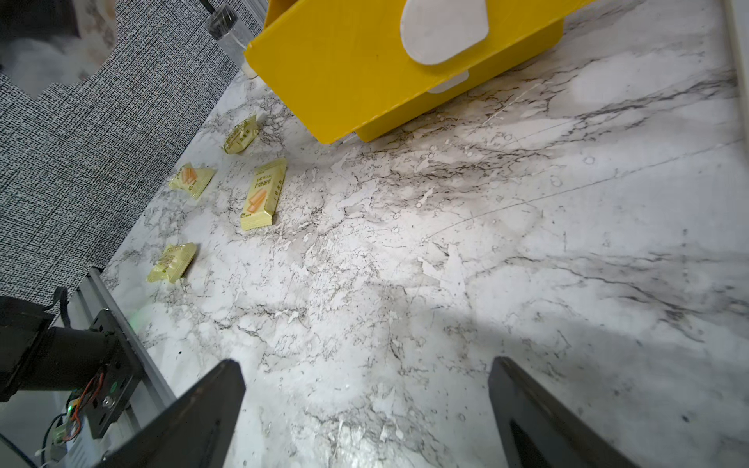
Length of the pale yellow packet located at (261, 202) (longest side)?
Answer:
Approximately 3.5 inches.
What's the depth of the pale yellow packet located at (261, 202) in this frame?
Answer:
Approximately 12.6 inches.
